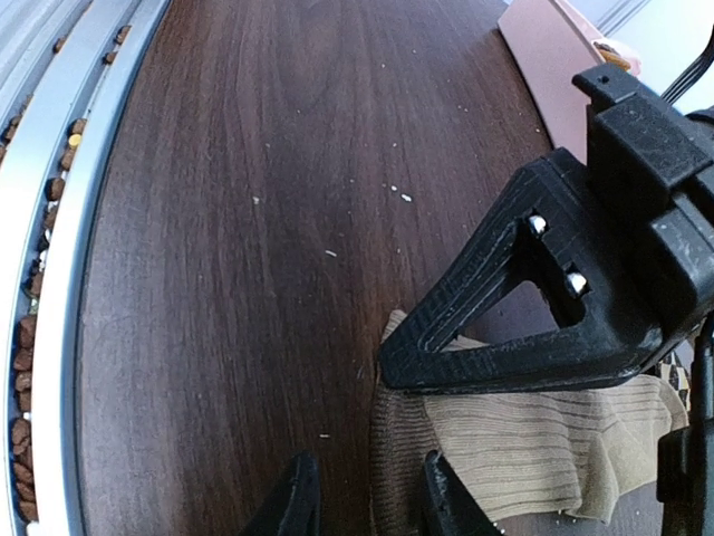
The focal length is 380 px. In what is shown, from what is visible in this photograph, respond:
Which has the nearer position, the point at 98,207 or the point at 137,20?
the point at 98,207

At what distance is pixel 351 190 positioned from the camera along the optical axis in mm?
158

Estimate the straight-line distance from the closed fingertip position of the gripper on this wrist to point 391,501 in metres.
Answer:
0.026

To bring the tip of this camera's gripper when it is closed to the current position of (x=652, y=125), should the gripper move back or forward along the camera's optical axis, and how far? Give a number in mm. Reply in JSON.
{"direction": "back", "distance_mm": 28}

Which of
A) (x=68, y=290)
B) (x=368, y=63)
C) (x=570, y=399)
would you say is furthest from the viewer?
(x=368, y=63)

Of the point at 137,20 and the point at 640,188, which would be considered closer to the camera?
the point at 640,188

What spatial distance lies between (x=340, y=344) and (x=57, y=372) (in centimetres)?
9.2

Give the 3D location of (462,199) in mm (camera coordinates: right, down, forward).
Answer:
(52, -35, 191)

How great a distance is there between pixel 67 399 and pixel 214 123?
0.378 ft

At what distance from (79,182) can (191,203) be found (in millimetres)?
43

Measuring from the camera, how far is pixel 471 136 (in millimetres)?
224

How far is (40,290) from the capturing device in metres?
0.086

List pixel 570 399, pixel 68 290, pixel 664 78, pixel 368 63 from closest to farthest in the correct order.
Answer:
1. pixel 68 290
2. pixel 570 399
3. pixel 368 63
4. pixel 664 78

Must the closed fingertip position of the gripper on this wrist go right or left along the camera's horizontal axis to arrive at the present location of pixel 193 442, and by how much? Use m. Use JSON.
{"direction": "left", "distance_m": 0.050}

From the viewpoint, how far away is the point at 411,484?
0.351ft

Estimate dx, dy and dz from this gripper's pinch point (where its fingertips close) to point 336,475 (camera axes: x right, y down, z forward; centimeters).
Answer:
(-1.0, 1.2, 1.5)

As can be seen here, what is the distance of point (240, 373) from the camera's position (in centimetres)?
10.8

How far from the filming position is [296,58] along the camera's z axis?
17.9 cm

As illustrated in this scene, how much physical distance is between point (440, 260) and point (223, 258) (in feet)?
0.302

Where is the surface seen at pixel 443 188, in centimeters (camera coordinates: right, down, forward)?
(4.1, -3.9, 18.7)

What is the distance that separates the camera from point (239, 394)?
105 millimetres

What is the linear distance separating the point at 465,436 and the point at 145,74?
19.9cm

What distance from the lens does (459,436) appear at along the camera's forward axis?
127mm

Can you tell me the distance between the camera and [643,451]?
0.182m

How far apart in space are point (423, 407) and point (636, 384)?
18.3 cm

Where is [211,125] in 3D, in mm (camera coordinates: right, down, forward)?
(-61, -57, 138)
